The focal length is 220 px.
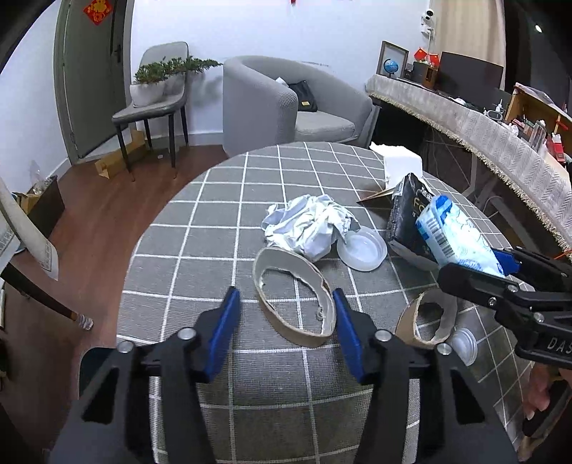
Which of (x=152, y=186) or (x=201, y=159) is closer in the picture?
(x=152, y=186)

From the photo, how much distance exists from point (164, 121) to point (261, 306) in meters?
1.692

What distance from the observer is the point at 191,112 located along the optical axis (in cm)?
128.1

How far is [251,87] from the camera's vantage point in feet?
2.344

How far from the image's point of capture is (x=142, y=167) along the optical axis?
1.204 metres

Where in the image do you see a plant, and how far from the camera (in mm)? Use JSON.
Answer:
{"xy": [157, 96], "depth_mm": 912}

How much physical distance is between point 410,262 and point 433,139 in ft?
5.348

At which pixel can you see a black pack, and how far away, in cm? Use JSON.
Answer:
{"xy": [408, 214], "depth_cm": 15.4}

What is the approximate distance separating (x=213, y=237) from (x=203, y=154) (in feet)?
4.616

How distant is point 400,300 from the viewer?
14.1 centimetres

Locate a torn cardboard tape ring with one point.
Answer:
(293, 307)

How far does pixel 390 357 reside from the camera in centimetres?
6.2

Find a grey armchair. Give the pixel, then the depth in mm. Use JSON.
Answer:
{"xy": [286, 100], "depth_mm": 654}

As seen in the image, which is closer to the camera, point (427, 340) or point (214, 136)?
point (427, 340)

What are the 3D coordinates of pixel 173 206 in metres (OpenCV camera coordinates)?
(-0.103, -0.028, 0.184)

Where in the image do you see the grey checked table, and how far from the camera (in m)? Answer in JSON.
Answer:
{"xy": [215, 214], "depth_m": 0.182}

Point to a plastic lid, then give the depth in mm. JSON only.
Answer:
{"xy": [363, 246], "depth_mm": 170}

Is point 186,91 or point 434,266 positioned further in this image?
point 186,91

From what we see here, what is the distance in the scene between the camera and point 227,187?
0.692 feet

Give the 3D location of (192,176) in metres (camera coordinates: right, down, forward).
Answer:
(-0.531, -0.347, 1.153)

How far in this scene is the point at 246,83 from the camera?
72.3 cm

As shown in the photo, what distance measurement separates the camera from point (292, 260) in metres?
0.134

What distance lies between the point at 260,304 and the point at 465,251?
0.418 ft
